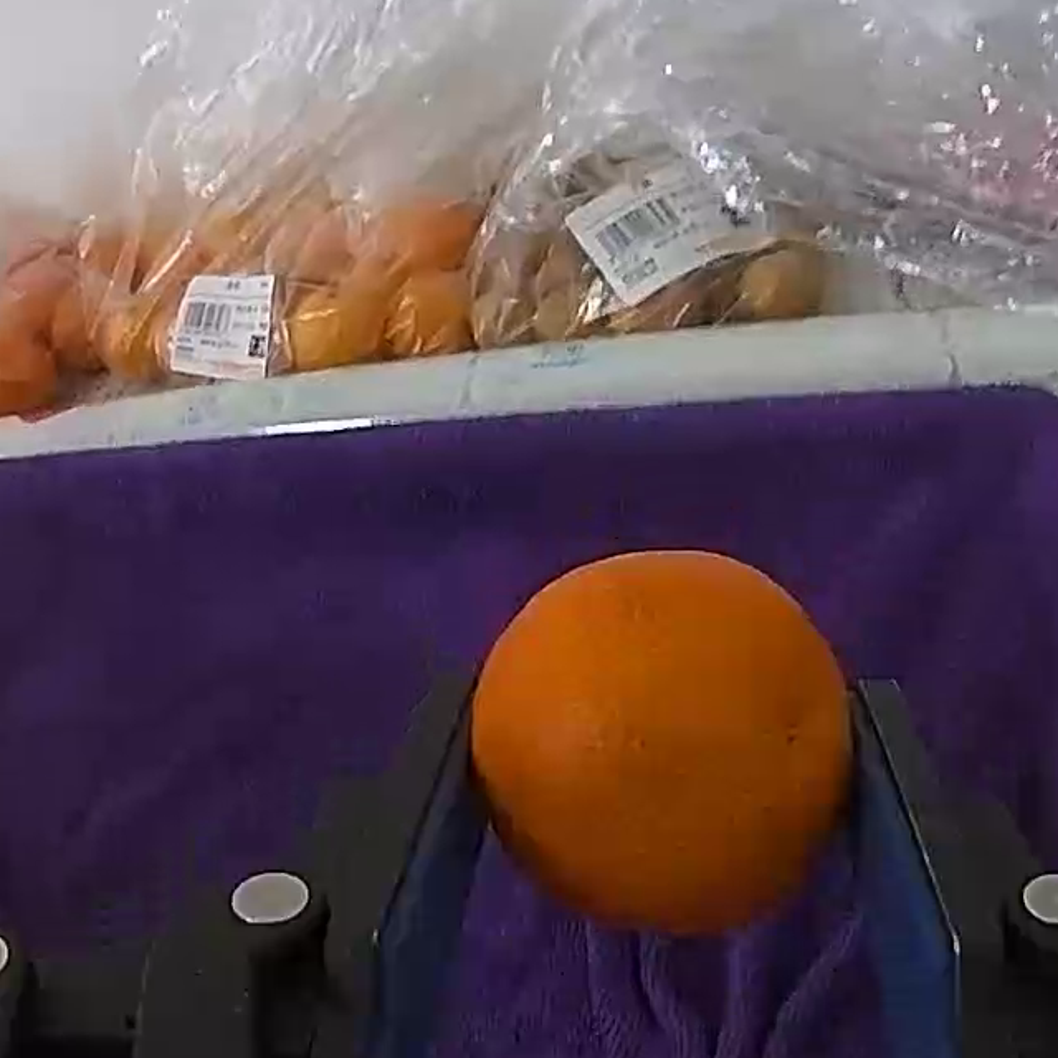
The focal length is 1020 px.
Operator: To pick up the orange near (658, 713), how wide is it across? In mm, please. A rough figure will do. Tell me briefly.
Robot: Somewhere near 39 mm.
